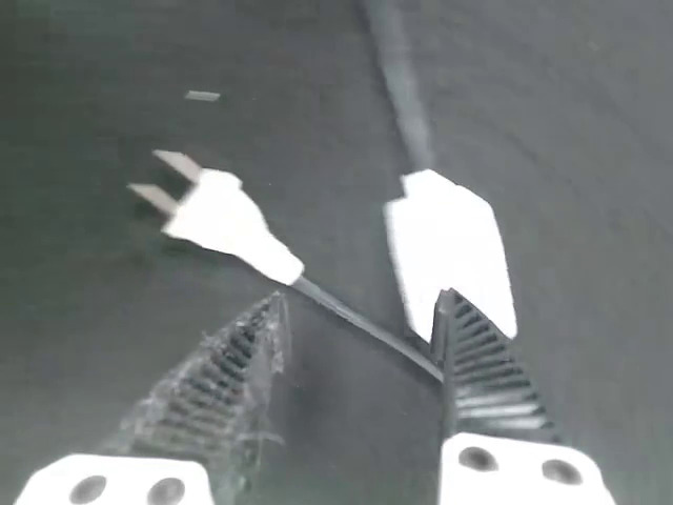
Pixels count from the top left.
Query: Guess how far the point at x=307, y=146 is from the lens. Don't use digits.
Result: Seventeen centimetres.
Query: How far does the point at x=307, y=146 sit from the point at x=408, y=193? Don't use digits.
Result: Four centimetres.
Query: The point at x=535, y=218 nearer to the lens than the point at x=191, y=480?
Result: No.
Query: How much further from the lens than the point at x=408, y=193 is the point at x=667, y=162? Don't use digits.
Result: Three centimetres.
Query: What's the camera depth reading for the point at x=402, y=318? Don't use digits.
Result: Eighteen centimetres.
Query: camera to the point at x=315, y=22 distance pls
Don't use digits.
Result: Sixteen centimetres.
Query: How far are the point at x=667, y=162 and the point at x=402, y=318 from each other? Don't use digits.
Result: Fourteen centimetres.
